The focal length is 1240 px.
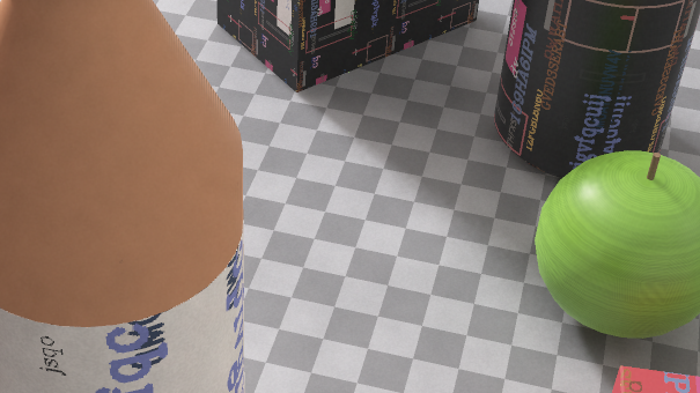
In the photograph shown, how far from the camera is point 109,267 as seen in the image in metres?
0.258

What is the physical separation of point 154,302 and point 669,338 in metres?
0.243

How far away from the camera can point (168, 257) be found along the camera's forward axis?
0.864 feet

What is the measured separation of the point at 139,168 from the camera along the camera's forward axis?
0.253 m

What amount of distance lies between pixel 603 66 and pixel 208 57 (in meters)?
0.188

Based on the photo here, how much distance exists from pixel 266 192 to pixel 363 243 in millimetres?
48

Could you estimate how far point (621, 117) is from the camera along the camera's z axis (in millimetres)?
487

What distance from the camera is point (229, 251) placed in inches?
11.18

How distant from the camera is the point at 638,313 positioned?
418 millimetres

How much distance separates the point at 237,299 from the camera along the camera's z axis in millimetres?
301

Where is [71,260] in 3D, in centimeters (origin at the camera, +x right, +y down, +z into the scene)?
(-5.7, 1.3, 25.5)

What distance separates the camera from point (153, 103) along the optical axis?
253mm

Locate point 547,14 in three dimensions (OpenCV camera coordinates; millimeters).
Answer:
(75, -69, 469)

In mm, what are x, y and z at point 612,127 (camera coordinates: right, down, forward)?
(103, -27, 489)

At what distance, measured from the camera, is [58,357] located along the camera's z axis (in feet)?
0.904
